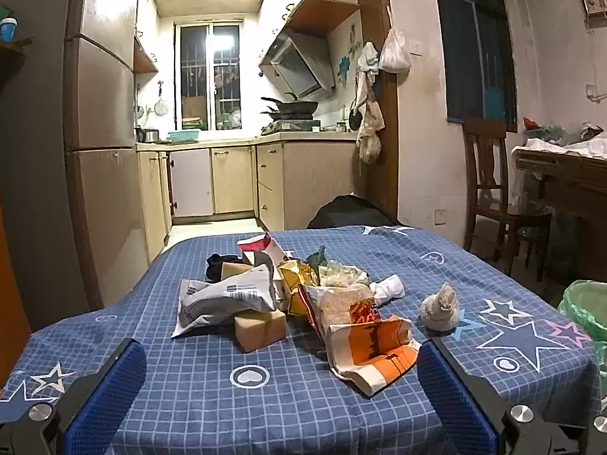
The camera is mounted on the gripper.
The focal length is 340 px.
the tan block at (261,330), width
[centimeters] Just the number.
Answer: 4.3
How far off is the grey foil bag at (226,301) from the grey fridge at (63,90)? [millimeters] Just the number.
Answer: 875
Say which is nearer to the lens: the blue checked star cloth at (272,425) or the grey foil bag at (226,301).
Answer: blue checked star cloth
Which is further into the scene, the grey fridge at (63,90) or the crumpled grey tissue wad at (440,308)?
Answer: grey fridge
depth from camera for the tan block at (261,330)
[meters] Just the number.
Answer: 0.380
